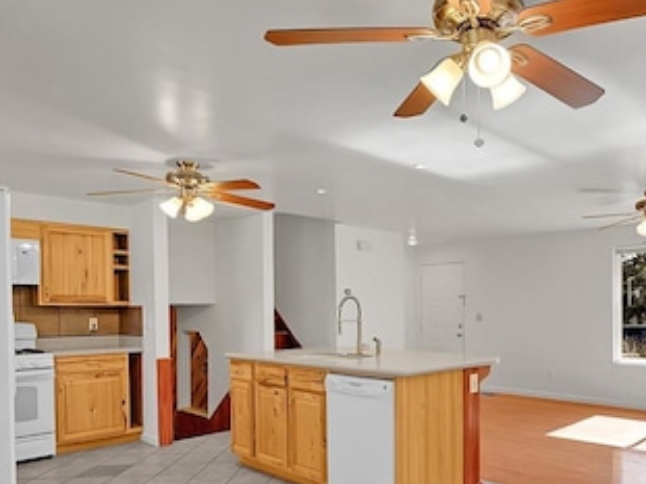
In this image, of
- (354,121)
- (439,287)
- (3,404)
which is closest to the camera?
(3,404)

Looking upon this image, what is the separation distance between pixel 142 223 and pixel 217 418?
246 centimetres

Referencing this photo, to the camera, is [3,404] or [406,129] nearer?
[3,404]

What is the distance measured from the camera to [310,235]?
7.26 metres

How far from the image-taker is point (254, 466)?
4.26 m

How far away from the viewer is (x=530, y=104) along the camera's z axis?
8.87 ft

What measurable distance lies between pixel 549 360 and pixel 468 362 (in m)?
4.30

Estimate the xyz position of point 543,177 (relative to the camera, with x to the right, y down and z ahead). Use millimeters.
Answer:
(1833, -531, 4106)

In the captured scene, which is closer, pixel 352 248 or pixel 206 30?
pixel 206 30

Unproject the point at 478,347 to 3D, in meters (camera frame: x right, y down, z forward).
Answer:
(2.54, 1.71, 7.90)

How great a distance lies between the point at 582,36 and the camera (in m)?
2.01

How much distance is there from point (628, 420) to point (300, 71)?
207 inches

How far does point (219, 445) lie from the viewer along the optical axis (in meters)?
5.18

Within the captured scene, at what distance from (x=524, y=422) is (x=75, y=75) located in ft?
16.9

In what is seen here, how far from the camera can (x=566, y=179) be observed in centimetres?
412

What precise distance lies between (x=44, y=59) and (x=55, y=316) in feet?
12.5

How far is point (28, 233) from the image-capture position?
5.49m

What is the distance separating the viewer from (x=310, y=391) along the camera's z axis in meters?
3.67

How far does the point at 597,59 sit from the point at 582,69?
111 millimetres

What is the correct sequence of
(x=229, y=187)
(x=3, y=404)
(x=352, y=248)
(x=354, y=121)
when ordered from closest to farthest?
(x=3, y=404) → (x=354, y=121) → (x=229, y=187) → (x=352, y=248)

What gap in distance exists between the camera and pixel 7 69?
2.82 metres

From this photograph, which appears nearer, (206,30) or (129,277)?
(206,30)

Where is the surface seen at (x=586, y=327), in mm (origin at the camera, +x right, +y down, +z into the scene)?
(3646, 1156, 6468)
